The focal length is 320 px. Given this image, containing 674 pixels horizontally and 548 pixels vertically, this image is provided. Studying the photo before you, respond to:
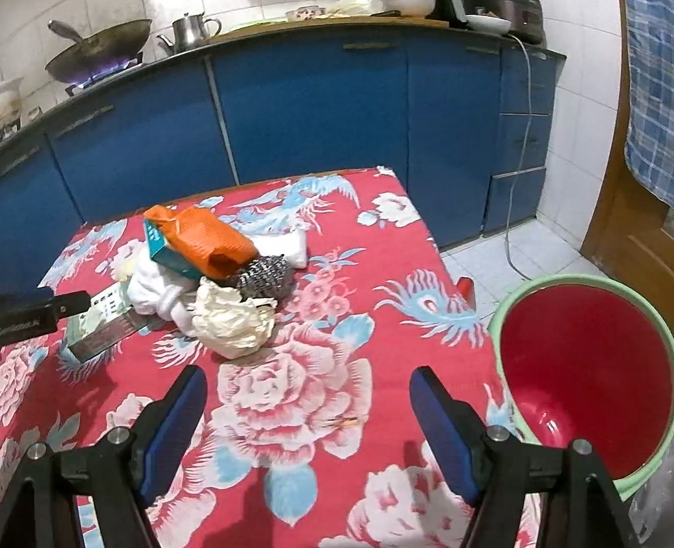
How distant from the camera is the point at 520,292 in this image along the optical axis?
0.292 metres

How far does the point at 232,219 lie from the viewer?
38.8 cm

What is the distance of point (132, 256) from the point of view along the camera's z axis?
1.173 feet

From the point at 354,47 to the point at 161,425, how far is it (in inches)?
30.13

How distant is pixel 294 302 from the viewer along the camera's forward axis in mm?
267

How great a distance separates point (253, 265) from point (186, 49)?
94.0cm

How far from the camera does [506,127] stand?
35.98 inches

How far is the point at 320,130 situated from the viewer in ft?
2.284

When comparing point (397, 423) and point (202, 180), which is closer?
point (397, 423)

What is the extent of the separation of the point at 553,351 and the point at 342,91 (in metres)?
0.667

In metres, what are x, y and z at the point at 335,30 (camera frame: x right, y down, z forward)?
(0.010, -0.539, 0.554)

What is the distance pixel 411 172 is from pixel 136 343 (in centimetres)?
82.9

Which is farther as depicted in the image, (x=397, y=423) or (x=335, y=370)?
(x=335, y=370)

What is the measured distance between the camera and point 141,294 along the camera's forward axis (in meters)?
0.232

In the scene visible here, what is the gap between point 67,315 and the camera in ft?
0.609

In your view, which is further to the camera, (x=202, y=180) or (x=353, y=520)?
(x=202, y=180)

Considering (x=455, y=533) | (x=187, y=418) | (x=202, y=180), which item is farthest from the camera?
(x=202, y=180)

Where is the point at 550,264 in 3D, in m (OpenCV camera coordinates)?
(0.859, -0.044, 1.073)

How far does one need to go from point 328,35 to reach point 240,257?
1.994 ft

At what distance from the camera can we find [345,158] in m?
0.769

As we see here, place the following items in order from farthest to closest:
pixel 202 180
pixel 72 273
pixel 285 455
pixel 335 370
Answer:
1. pixel 202 180
2. pixel 72 273
3. pixel 335 370
4. pixel 285 455

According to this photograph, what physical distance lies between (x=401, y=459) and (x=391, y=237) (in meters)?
0.219

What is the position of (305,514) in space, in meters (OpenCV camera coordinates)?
(-0.015, 0.134, 0.141)
